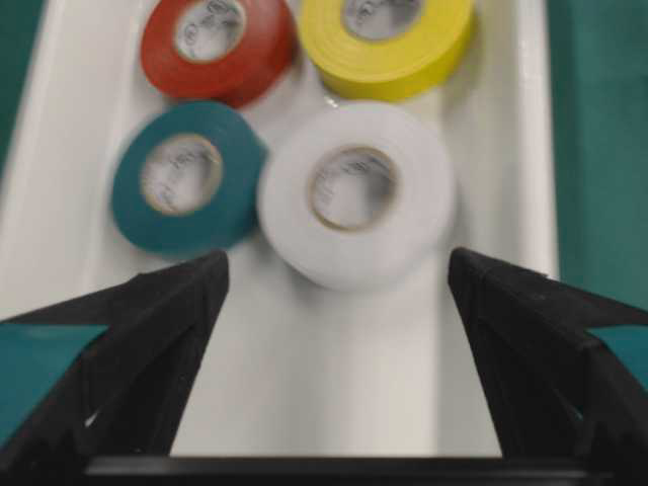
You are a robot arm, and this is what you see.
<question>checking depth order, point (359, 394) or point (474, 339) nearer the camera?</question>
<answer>The nearer to the camera, of point (359, 394) and point (474, 339), is point (474, 339).</answer>
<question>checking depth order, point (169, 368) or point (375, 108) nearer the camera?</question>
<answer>The nearer to the camera, of point (169, 368) and point (375, 108), is point (169, 368).</answer>
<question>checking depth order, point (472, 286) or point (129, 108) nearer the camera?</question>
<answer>The nearer to the camera, of point (472, 286) and point (129, 108), is point (472, 286).</answer>
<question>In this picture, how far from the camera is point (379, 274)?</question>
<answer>From where the picture was taken, point (379, 274) is about 24.0 cm away.</answer>
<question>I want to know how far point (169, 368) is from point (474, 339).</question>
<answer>Measured in 3D, the distance from point (169, 368) to point (474, 339) is 6.8 cm.</answer>
